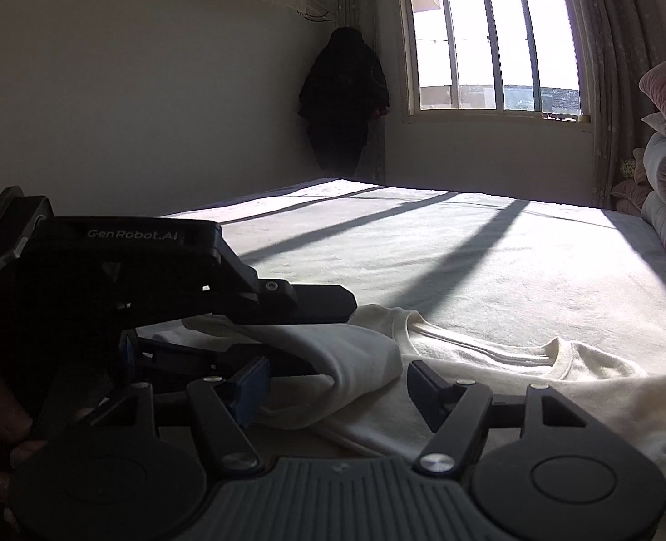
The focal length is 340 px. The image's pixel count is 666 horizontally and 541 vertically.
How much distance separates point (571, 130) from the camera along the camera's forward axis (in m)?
1.660

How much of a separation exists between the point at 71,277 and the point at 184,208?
1792mm

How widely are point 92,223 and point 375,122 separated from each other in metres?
2.573

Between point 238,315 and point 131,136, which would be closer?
point 238,315

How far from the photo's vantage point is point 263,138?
2063mm

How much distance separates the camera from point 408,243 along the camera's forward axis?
57.5 cm

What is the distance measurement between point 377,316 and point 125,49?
1.797 metres

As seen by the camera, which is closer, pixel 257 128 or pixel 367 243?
pixel 367 243

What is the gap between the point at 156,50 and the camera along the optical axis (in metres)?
1.308

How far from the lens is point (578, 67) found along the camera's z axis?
5.056ft

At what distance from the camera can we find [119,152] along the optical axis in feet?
4.365

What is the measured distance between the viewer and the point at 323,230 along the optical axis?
687 mm

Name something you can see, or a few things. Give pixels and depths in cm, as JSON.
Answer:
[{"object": "pale grey bedsheet", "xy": [470, 245], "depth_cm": 55.4}]

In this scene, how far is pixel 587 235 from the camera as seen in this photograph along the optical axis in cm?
60.8

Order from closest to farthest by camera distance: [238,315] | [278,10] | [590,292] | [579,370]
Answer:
[238,315], [579,370], [590,292], [278,10]

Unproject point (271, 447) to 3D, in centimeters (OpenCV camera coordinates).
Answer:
(-3.5, 9.9, 16.9)

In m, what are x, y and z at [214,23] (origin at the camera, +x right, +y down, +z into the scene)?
(-0.701, -1.462, 1.511)

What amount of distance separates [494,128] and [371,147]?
92.8 centimetres
